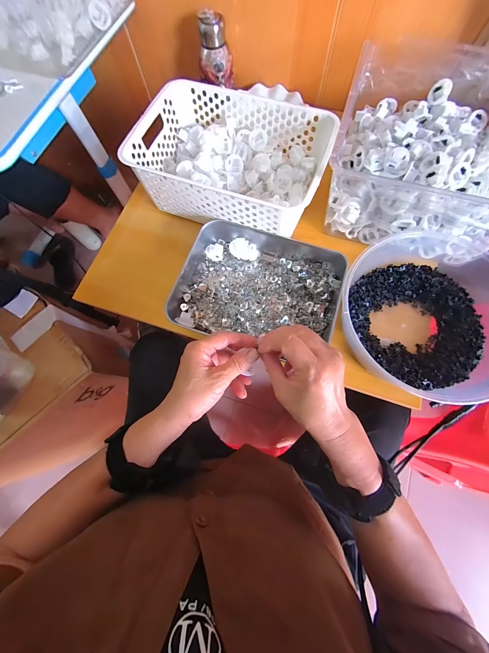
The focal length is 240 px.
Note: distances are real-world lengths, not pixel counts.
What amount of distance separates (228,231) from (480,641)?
537 mm

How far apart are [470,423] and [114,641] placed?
534 millimetres

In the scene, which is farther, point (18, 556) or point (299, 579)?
point (18, 556)

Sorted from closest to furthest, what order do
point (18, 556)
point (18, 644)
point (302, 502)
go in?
point (18, 644)
point (18, 556)
point (302, 502)

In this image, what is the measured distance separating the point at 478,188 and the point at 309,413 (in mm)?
441

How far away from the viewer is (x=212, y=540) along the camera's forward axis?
208 mm

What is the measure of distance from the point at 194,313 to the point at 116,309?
20.9 cm

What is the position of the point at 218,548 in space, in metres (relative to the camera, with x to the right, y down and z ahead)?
(-0.022, 0.188, 0.204)

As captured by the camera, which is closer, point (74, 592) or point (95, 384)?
point (74, 592)

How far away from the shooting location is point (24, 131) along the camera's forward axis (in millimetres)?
369

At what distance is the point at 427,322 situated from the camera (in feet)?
1.289

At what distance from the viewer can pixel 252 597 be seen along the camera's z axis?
0.177 metres

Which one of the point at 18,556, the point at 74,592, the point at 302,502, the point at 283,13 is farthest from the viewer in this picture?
the point at 283,13

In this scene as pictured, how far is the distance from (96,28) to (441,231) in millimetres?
668

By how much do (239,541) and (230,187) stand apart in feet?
1.600

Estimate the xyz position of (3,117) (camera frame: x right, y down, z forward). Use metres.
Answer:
(-0.474, -0.410, 0.474)

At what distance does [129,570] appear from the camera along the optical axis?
0.603 feet

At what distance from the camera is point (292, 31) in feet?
1.540

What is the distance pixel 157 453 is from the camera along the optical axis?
0.254 m

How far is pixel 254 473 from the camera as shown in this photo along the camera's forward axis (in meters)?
0.347

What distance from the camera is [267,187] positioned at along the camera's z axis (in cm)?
45.2

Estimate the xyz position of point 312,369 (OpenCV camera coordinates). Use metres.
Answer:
(0.059, 0.038, 0.210)

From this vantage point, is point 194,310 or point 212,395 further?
point 194,310
